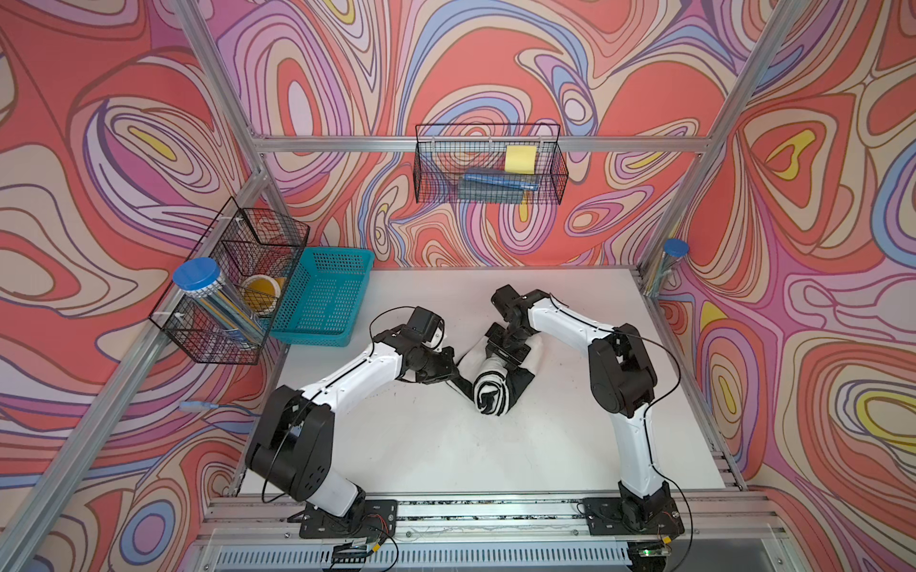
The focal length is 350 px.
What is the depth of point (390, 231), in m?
1.15
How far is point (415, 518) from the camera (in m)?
0.76
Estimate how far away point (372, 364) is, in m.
0.57
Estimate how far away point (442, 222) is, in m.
1.13
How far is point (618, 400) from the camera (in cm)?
55.8
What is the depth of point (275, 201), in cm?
101.3
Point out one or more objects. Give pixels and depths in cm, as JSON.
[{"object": "aluminium rail front", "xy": [502, 520], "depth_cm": 76.0}, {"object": "blue lid clear jar", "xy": [199, 278], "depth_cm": 57.4}, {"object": "yellow white cup", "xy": [261, 295], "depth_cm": 71.6}, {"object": "teal plastic basket", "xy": [320, 304], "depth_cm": 112.9}, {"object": "blue pen in basket", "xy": [489, 179], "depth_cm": 89.4}, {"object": "blue cap tube on frame", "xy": [674, 250], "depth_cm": 103.7}]
